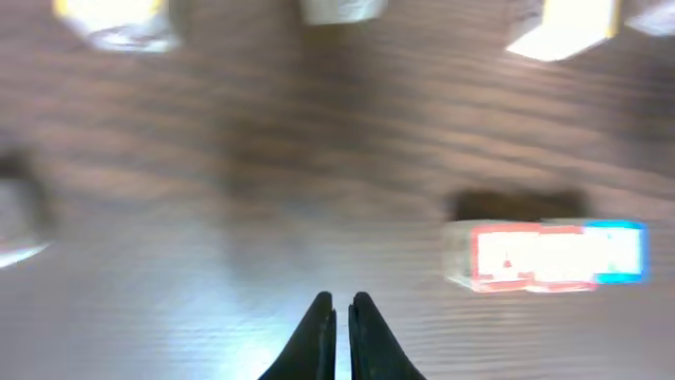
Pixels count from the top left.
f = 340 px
Is pixel (194, 216) out past 9 cm from the camera? (yes/no)
yes
What's the distance from my viewpoint to pixel (166, 160)? Answer in cm.
15.5
How far from the camera would you say pixel (334, 255) is? Answer in cm.
17.0
What's the depth of pixel (558, 249) in this frame? Answer in cm.
16.1
